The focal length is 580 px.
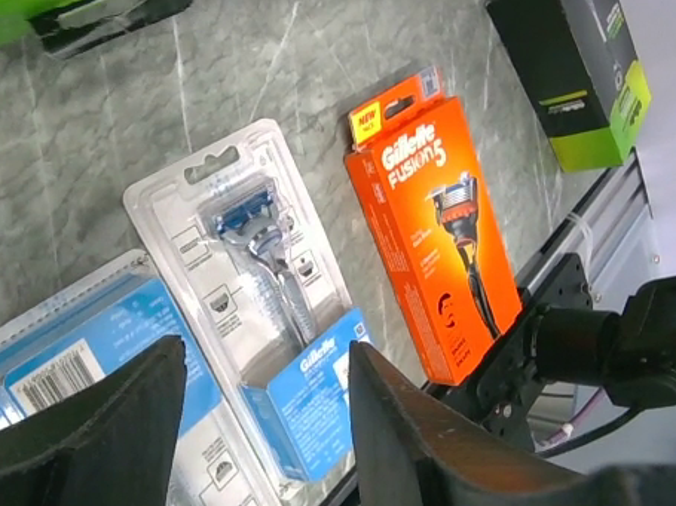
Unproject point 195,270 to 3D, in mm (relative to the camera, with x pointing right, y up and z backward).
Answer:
(-73, -9, -292)

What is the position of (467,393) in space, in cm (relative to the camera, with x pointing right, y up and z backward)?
(9.7, -10.7, -44.3)

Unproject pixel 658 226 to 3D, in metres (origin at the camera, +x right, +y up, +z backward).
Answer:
(0.376, 0.030, -0.716)

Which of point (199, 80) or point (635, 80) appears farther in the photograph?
point (635, 80)

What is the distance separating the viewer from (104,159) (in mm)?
262

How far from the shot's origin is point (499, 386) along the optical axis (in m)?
0.468

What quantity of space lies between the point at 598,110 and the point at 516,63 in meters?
0.078

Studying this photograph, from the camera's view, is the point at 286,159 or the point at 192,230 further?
the point at 286,159

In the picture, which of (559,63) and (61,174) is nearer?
(61,174)

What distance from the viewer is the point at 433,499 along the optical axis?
62 millimetres

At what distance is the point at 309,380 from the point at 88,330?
12.9 cm

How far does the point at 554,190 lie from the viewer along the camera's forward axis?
0.559m

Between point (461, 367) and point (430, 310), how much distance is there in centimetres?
5.4

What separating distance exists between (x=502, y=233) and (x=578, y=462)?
0.256 m

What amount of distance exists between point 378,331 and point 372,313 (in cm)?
1.4

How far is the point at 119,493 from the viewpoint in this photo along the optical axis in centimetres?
8.9

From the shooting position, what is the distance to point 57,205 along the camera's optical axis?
246 mm

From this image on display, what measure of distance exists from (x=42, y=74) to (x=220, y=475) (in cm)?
21.4

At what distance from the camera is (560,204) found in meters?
0.568

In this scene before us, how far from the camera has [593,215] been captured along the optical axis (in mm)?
612

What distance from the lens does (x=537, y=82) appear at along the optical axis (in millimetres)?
512

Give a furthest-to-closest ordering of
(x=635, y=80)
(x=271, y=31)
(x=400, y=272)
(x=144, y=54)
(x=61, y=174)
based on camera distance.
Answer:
(x=635, y=80) → (x=400, y=272) → (x=271, y=31) → (x=144, y=54) → (x=61, y=174)

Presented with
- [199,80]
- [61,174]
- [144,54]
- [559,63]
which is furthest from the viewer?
[559,63]
